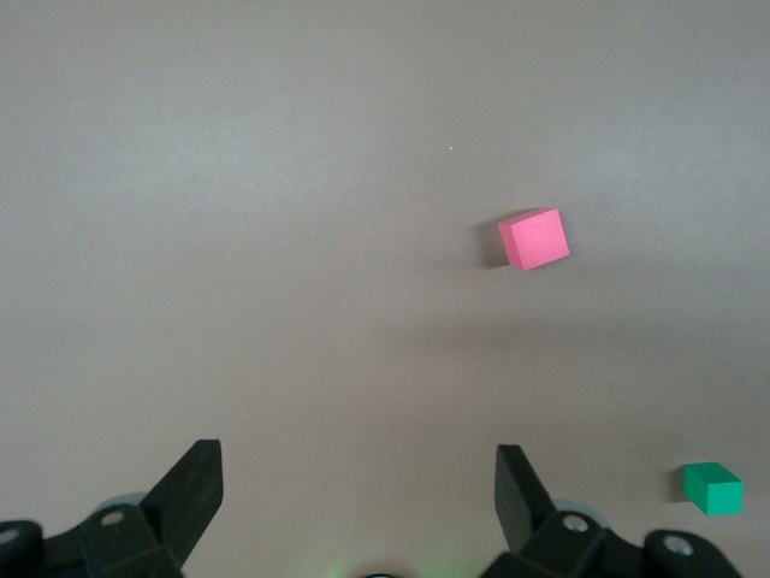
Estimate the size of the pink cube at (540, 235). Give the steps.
Real span ≈ 6.9 cm
Edge pixels: (506, 247), (562, 229)
Span in the image = √((562 − 506)² + (247 − 229)²) = 59 px
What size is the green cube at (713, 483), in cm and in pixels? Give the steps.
Real span ≈ 7.2 cm
Edge pixels: (713, 463), (713, 514)
Span in the image = 514 − 463 = 51 px
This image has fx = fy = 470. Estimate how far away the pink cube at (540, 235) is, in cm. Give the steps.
Distance = focal length × real span ÷ span in the image = 470 × 6.9 ÷ 59 = 55.0 cm
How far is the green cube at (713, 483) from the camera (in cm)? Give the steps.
Distance = focal length × real span ÷ span in the image = 470 × 7.2 ÷ 51 = 66.4 cm
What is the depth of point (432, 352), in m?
0.65
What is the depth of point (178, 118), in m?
0.58
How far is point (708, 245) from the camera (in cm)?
62.6
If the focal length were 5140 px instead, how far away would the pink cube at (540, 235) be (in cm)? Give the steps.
Distance = focal length × real span ÷ span in the image = 5140 × 6.9 ÷ 59 = 601.1 cm
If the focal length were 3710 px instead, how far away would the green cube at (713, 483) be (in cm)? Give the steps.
Distance = focal length × real span ÷ span in the image = 3710 × 7.2 ÷ 51 = 523.8 cm
